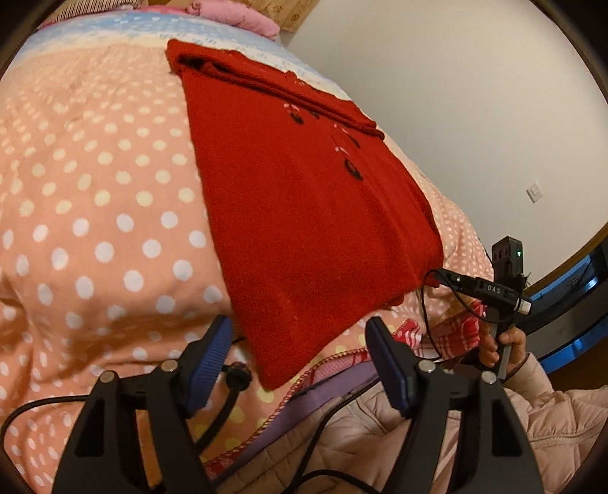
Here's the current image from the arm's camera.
depth of pixel (173, 144)
Options: 12.5cm | 23.7cm | 6.6cm
12.5cm

Camera distance of pixel (429, 182)?
Options: 34.1cm | 52.7cm
52.7cm

Can you tell how far pixel (368, 151) is from the camera?
Options: 76.2cm | 47.6cm | 18.6cm | 29.8cm
29.8cm

